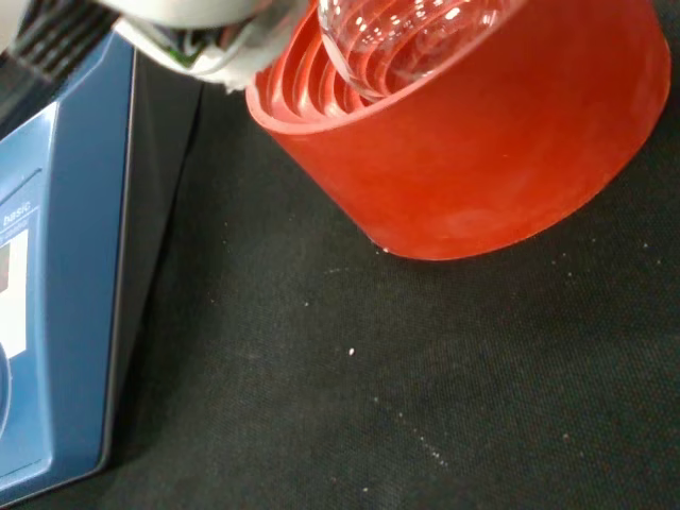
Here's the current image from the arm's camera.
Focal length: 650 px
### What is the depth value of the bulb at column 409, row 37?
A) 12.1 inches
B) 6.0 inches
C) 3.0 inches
B)

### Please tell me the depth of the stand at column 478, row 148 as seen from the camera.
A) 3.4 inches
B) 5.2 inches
B)

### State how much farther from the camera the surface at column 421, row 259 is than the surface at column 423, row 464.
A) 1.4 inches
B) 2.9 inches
A)

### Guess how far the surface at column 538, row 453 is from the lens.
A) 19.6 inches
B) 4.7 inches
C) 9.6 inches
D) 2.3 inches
B)

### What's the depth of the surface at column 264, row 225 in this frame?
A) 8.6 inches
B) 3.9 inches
A)

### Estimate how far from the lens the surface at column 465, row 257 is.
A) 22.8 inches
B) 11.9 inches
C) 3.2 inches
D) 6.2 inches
D)

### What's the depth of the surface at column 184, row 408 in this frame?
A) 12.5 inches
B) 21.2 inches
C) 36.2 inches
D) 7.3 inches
D)

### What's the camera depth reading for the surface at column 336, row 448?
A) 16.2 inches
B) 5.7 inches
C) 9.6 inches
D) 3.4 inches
B)

